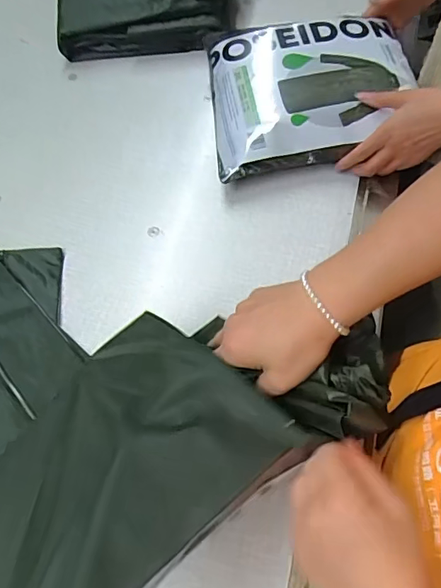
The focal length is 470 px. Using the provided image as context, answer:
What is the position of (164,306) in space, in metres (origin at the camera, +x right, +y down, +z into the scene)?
(-0.063, 0.013, 0.540)

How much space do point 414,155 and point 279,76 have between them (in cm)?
19.8

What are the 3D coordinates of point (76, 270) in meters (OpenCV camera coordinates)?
(-0.171, -0.029, 0.569)

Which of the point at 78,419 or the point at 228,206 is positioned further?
the point at 228,206

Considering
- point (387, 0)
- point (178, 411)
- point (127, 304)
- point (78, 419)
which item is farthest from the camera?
point (387, 0)

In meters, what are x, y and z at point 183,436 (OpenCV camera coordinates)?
(-0.025, 0.096, 0.327)

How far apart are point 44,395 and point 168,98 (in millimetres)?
445

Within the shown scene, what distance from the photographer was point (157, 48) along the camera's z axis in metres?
0.724

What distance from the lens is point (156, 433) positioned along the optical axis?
329 mm

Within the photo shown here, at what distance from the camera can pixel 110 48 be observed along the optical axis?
2.369 feet

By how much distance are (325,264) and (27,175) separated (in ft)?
1.546

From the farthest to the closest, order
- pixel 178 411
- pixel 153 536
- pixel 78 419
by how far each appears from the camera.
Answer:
1. pixel 78 419
2. pixel 178 411
3. pixel 153 536

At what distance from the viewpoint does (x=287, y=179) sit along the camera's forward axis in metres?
0.594

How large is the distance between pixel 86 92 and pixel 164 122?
0.465 feet

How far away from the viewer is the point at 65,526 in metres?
0.303

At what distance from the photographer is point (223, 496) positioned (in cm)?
30.4

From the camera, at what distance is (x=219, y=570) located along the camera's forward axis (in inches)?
16.77

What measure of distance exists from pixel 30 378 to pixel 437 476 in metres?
0.391

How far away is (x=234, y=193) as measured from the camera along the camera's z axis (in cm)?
59.8

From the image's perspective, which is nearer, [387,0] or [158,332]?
[158,332]

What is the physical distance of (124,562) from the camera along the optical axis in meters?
0.280

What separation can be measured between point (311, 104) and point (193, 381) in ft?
1.262

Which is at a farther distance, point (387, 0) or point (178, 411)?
point (387, 0)
